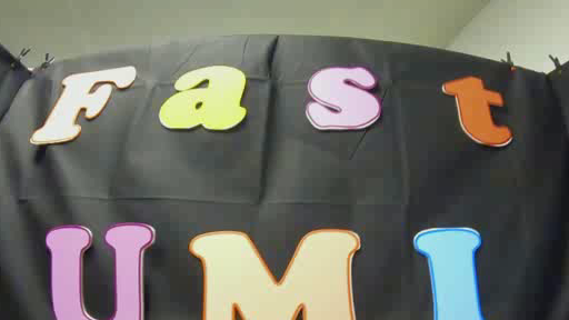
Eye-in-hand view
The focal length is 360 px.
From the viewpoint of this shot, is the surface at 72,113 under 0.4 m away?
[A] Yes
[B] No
B
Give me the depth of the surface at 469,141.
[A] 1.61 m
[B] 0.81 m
B
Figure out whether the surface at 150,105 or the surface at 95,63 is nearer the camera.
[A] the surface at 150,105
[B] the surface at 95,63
A
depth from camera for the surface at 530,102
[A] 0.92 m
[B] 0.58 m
A
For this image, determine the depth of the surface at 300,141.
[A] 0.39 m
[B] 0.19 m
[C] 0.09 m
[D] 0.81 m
D
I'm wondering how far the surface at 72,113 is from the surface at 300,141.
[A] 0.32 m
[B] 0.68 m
B
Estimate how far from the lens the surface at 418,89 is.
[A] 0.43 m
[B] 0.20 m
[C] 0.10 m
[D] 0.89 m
D
